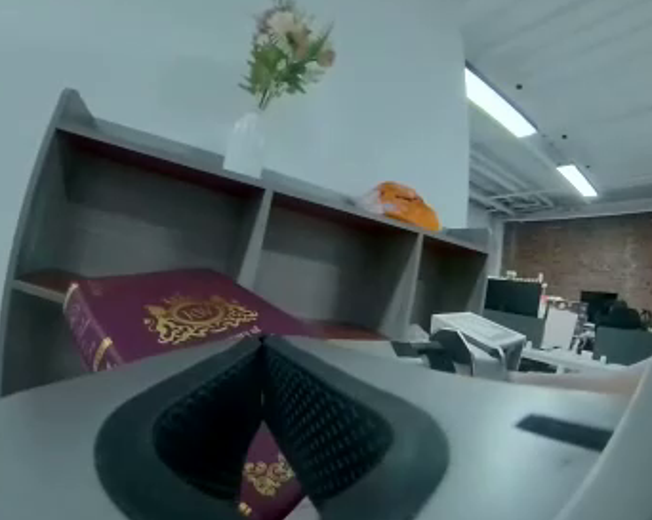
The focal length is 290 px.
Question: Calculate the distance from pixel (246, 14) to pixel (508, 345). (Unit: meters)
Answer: Roughly 0.725 m.

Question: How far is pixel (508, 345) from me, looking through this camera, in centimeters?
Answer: Roughly 23.8 cm.

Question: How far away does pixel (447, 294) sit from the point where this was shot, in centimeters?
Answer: Roughly 78.7 cm.

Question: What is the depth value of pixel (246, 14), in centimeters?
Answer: Roughly 46.7 cm.

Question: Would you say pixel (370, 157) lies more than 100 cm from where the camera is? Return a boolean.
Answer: False

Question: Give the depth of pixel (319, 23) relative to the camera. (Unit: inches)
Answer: Roughly 22.1 in.

